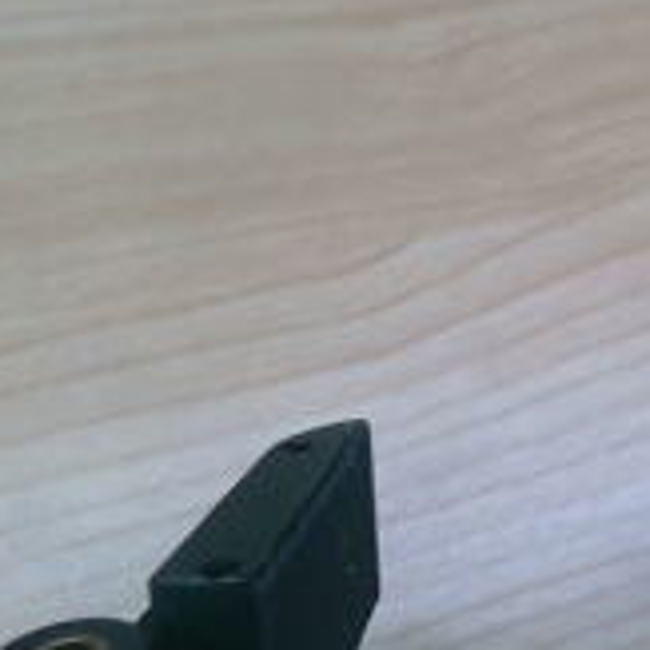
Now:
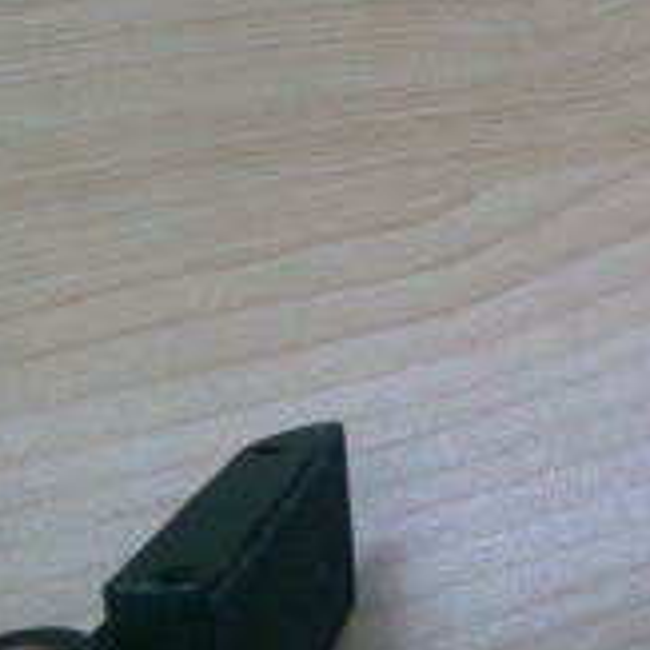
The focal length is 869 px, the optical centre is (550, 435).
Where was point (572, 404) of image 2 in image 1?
[489, 438]
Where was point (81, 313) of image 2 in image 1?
[37, 355]
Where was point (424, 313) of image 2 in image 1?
[356, 355]
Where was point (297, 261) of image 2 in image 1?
[239, 307]
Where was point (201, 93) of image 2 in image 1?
[146, 147]
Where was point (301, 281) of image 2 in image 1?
[243, 326]
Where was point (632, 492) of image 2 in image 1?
[541, 516]
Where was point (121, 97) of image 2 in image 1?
[70, 150]
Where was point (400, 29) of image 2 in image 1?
[334, 89]
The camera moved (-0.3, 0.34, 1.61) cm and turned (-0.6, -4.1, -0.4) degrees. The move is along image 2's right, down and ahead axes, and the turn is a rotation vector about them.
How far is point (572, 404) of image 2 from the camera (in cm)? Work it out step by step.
In image 1: (489, 438)
Lens distortion: small
Corrected for the turn = (489, 438) rotated by (0.6, 4.1, 0.4) degrees = (551, 429)
Shift in y = 429 − 404 = 25 px
Pixels from centre = 429 − 435 = -6 px
Depth = (focal length × move down − pixels from centre × move ahead) ÷ shift = (869 × 0.34 − (-6) × 1.61) ÷ 25 = (295.46 − (-9.66)) ÷ 25 = 305.12 ÷ 25 = 12.2 cm
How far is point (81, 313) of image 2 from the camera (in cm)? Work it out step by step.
In image 1: (37, 355)
Lens distortion: small
Corrected for the turn = (37, 355) rotated by (0.6, 4.1, 0.4) degrees = (118, 346)
Shift in x = 118 − 81 = 37 px
Pixels from centre = 118 − 550 = -432 px
Depth = (focal length × move right − pixels from centre × move ahead) ÷ shift = (869 × (-0.3) − (-432) × 1.61) ÷ 37 = (-260.7 − (-695.52)) ÷ 37 = 434.82 ÷ 37 = 11.8 cm
